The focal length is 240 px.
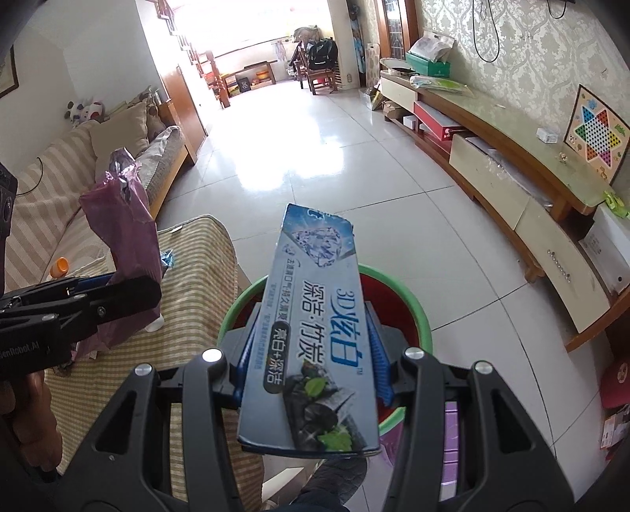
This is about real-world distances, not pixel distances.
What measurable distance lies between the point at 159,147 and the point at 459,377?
162.8 cm

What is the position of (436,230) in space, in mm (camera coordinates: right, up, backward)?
(484, 67, -870)

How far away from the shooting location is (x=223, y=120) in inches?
97.02

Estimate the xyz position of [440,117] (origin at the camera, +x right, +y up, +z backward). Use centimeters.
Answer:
(60.4, 61.6, -92.2)

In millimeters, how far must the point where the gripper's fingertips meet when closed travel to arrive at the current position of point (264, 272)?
782

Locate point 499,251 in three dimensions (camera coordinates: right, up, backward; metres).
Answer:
(0.720, -0.015, -0.741)

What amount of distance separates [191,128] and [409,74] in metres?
1.804

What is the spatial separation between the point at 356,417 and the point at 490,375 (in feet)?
0.157

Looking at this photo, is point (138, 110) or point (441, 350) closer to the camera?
point (441, 350)

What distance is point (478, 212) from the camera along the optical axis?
0.882m

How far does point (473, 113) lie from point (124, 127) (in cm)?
191.7

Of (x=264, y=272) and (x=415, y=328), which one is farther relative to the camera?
(x=264, y=272)

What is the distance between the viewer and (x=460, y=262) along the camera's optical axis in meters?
0.754

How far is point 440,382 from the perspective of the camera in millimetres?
61

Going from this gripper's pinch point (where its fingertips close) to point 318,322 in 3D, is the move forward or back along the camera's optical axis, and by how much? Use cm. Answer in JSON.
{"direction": "back", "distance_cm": 3.4}

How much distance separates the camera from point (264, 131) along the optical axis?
73.35 inches

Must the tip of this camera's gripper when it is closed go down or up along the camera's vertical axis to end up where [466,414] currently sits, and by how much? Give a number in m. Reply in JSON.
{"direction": "down", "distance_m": 0.018}

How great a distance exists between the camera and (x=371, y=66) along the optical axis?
2028 millimetres

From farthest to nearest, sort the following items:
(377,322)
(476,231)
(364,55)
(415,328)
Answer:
1. (364,55)
2. (476,231)
3. (415,328)
4. (377,322)

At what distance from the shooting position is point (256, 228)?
1.055 meters

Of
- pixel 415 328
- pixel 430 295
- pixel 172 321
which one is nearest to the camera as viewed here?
pixel 415 328

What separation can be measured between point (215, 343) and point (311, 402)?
26.4 cm

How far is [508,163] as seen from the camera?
2.109ft

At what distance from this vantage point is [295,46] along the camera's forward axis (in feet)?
10.582

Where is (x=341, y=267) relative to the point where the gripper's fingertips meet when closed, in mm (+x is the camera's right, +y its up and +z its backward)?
(13, 26, 7)

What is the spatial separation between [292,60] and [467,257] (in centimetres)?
332.6

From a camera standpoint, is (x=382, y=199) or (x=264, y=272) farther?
(x=382, y=199)
